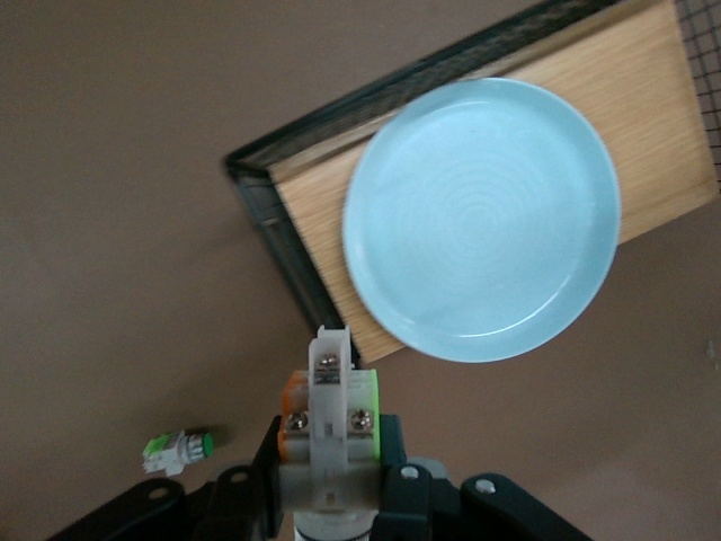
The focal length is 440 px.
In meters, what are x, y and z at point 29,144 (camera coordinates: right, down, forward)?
(-0.314, -0.123, 0.407)

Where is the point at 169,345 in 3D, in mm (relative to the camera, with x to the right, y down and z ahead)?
(-206, 74, 461)

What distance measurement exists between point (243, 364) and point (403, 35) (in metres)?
0.373

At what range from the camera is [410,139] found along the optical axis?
27.4 cm

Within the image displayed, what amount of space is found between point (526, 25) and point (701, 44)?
366 mm

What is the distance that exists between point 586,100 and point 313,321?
0.237 m

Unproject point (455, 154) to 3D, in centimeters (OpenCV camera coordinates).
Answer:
(5.9, -7.8, 28.3)

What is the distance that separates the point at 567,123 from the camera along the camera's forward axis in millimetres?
278

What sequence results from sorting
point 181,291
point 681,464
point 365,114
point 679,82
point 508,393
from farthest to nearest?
point 681,464, point 508,393, point 181,291, point 679,82, point 365,114

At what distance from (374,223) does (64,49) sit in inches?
13.53

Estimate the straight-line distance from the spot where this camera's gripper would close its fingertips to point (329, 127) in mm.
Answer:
165

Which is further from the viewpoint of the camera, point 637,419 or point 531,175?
point 637,419

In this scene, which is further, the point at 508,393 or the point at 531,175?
the point at 508,393

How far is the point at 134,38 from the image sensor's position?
396 millimetres

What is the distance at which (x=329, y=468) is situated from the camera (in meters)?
0.123

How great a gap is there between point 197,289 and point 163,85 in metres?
0.199

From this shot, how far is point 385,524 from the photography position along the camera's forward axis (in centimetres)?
8.9

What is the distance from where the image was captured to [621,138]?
0.296m

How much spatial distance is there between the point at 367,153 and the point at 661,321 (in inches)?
17.42

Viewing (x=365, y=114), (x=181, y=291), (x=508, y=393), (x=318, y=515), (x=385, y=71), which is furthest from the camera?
(x=508, y=393)

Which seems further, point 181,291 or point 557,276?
point 181,291

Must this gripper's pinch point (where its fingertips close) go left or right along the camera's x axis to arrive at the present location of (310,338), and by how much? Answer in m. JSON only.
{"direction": "left", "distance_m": 0.048}

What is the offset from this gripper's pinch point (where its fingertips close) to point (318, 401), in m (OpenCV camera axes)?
(-0.003, -0.026, -0.041)

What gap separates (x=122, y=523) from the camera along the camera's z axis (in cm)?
9.7

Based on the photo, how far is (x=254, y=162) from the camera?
251 millimetres

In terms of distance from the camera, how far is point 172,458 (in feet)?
1.481

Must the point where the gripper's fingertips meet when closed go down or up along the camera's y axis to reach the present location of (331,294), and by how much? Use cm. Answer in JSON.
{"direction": "up", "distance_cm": 4.9}
